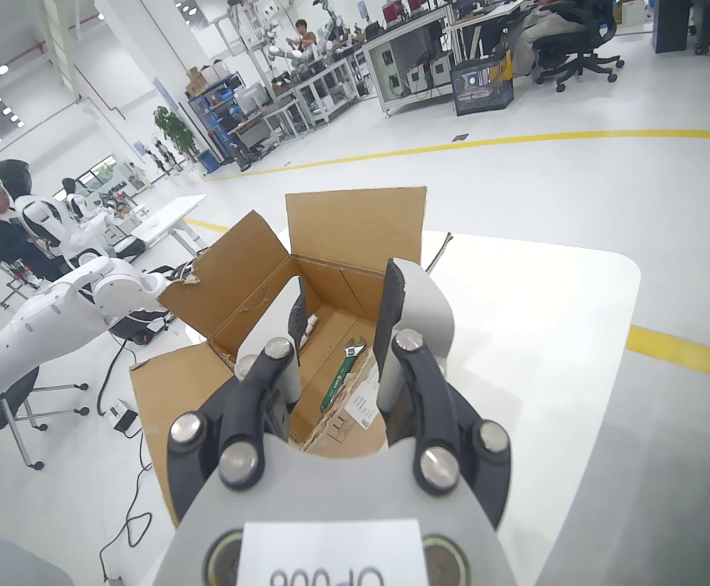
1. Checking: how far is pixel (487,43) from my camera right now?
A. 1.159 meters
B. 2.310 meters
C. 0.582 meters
B
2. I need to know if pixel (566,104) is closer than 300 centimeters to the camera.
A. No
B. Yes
B
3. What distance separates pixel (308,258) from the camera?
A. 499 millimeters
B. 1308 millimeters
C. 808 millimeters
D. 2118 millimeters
A
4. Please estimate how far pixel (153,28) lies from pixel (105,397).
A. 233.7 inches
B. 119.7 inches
A
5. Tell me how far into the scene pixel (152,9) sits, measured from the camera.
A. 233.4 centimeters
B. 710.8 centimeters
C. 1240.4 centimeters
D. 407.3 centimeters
D
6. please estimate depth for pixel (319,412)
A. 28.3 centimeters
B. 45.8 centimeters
B
